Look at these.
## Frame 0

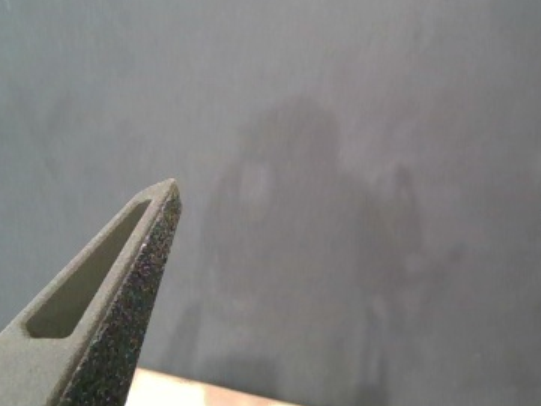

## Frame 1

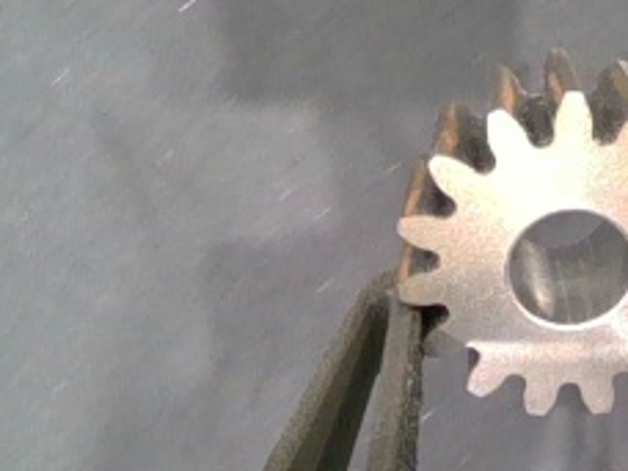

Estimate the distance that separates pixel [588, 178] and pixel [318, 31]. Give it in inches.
4.4 inches

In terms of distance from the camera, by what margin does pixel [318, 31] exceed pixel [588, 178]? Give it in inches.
4.0 inches

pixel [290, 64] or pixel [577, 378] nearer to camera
Pixel [577, 378]

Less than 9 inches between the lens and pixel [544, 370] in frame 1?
Yes

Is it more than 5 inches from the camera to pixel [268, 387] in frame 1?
Yes

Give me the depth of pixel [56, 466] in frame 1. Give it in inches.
9.1 inches

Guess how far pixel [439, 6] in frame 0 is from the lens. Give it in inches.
13.5 inches

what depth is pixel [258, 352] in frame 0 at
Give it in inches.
10.8 inches

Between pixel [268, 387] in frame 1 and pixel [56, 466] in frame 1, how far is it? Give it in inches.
2.2 inches

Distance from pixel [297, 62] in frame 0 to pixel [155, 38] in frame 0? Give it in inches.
3.6 inches

